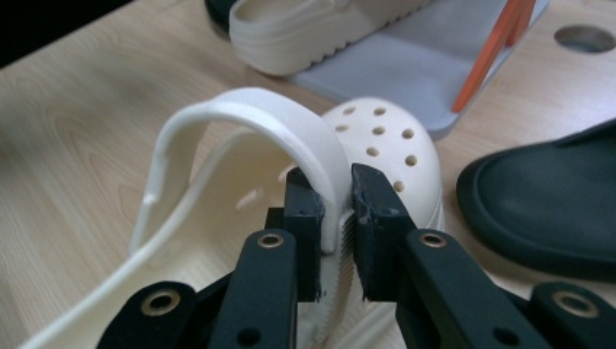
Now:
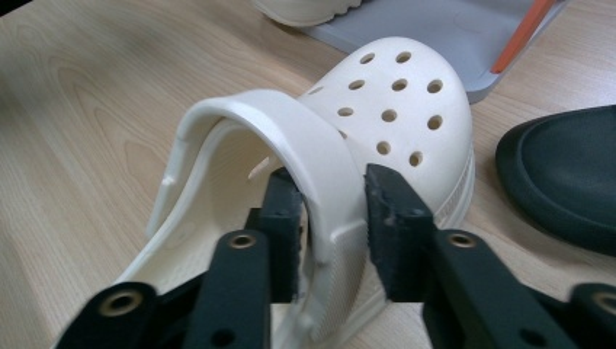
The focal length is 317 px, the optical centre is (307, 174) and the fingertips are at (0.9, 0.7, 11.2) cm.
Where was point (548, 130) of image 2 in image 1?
[500, 163]
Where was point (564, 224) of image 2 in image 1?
[517, 250]
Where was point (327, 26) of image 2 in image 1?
[306, 74]
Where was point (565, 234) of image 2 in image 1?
[520, 259]
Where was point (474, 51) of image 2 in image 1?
[435, 93]
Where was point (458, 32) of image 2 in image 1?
[420, 77]
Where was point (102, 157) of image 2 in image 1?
[97, 201]
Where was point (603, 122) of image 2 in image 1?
[546, 156]
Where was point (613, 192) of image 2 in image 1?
[556, 218]
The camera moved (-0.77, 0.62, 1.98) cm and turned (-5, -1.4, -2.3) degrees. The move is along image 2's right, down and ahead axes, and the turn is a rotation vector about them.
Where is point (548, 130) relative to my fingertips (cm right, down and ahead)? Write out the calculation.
In image 1: (500, 163)
Lens distortion: small
Corrected for the turn = (500, 163) rotated by (5, 1.4, 2.3) degrees = (513, 143)
Disparity in x = 513 - 548 = -35 px
Pixels from centre = 513 - 307 = 206 px
Depth = (focal length * move right - pixels from centre * move ahead) / disparity = (317 * (-0.77) - 206 * 1.98) / (-35) = (-244.09 - 407.88) / (-35) = -651.97 / (-35) = 18.6 cm
Right of the camera: about 14.3 cm
Down from the camera: about -2.6 cm
From the fingertips = (right, down, depth) - fingertips = (14.3, -2.6, 18.6) - (0.9, 0.7, 11.2) = (13.4, -3.3, 7.4) cm
Between the fingers? no
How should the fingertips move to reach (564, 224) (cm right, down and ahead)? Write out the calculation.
In image 1: (517, 250)
Lens distortion: small
Corrected for the turn = (517, 250) rotated by (5, 1.4, 2.3) degrees = (522, 231)
Disparity in x = 522 - 564 = -42 px
Pixels from centre = 522 - 307 = 215 px
Depth = (focal length * move right - pixels from centre * move ahead) / disparity = (317 * (-0.77) - 215 * 1.98) / (-42) = (-244.09 - 425.7) / (-42) = -669.79 / (-42) = 15.9 cm
Right of the camera = (x - centre x) * depth / focal length = (564 - 307) * 15.9 / 317 = 12.9 cm
Down from the camera = (y - centre y) * depth / focal length = (224 - 174) * 15.9 / 317 = 2.5 cm
From the fingertips = (right, down, depth) - fingertips = (12.9, 2.5, 15.9) - (0.9, 0.7, 11.2) = (12.0, 1.8, 4.7) cm
Between the fingers? no
